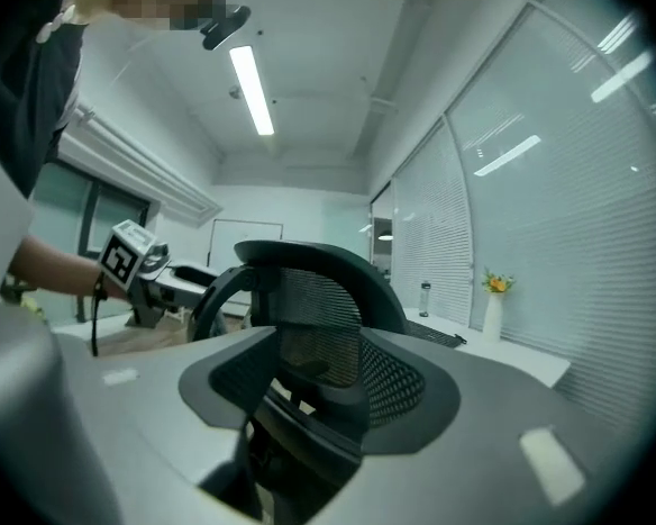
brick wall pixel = No brick wall in this image.
nearer the camera, point (379, 162) or point (412, 174) = Point (412, 174).
camera-to-chair @ (304, 292) distance = 0.19 m.
